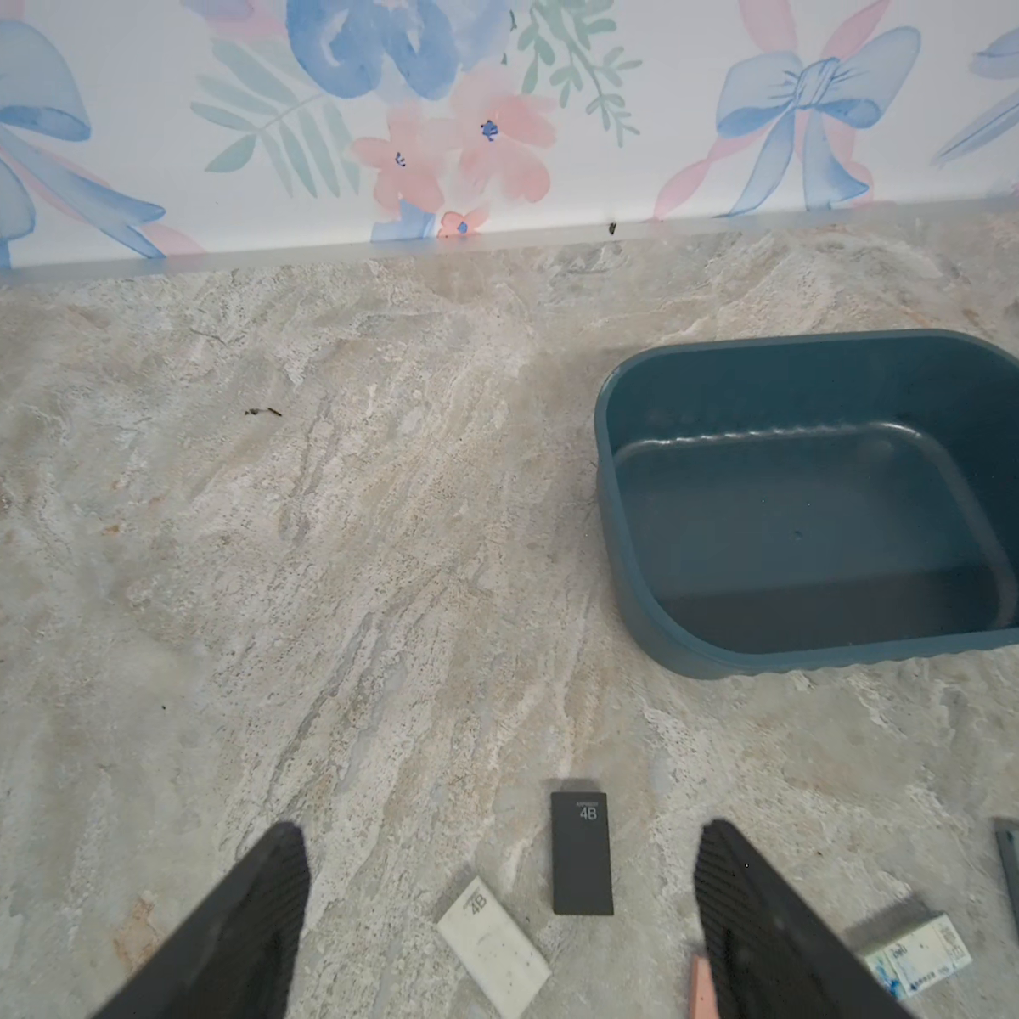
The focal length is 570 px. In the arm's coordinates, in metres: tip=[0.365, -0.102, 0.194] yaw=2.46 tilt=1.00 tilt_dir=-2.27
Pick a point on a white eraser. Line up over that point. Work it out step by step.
White eraser: at (495, 946)
Spot straight below the gripper: (496, 865)
Gap right in the picture ≈ 0.000 m
Gap up in the picture ≈ -0.027 m
Picture right, in the arm's axes = (cos(yaw), sin(yaw)) = (cos(2.46), sin(2.46)) = (-0.777, 0.630)
Picture up, in the arm's axes = (-sin(yaw), cos(yaw)) = (-0.630, -0.777)
Move = gap right · picture right + gap up · picture up = 0.000 · (-0.777, 0.630) + (-0.027) · (-0.630, -0.777) = (0.017, 0.021) m
Target = tip + move = (0.365, -0.102) + (0.017, 0.021) = (0.382, -0.081) m
Length of the move = √(0.017² + 0.021²) = 0.027 m
Already lined up (within 0.02 m)? 0.027 ≥ 0.02, so no
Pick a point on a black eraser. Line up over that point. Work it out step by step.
Black eraser: at (582, 852)
Spot straight below the gripper: (496, 865)
Gap right in the picture ≈ 0.037 m
Gap up in the picture ≈ 0.004 m
Picture right, in the arm's axes = (cos(yaw), sin(yaw)) = (cos(2.46), sin(2.46)) = (-0.777, 0.630)
Picture up, in the arm's axes = (-sin(yaw), cos(yaw)) = (-0.630, -0.777)
Move = gap right · picture right + gap up · picture up = 0.037 · (-0.777, 0.630) + 0.004 · (-0.630, -0.777) = (-0.031, 0.020) m
Target = tip + move = (0.365, -0.102) + (-0.031, 0.020) = (0.334, -0.082) m
Length of the move = √((-0.031)² + 0.020²) = 0.037 m
Already lined up (within 0.02 m)? 0.037 ≥ 0.02, so no
